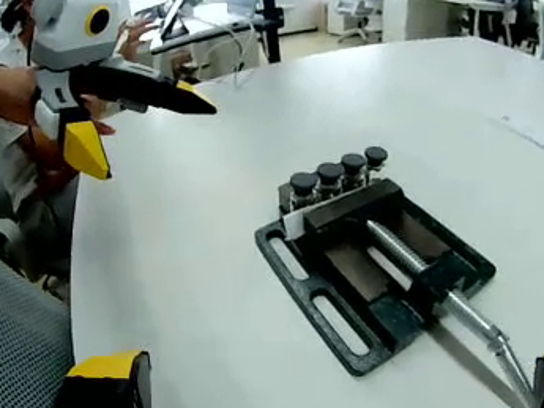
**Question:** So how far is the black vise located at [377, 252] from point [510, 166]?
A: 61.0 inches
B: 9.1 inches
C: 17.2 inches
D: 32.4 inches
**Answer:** B: 9.1 inches

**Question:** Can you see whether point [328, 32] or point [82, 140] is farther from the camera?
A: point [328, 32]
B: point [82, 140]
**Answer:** A: point [328, 32]

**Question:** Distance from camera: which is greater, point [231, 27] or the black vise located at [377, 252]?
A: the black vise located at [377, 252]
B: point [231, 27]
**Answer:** B: point [231, 27]

